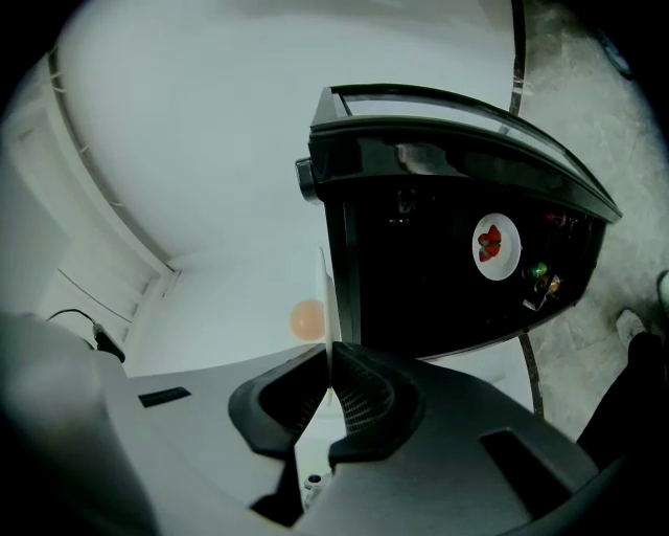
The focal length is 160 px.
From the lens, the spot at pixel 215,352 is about 72 cm away.
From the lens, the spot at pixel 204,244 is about 102 cm away.
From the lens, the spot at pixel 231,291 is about 98 cm away.
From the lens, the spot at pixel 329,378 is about 10 cm away.
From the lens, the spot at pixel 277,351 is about 71 cm away.
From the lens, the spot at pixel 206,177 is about 67 cm away.
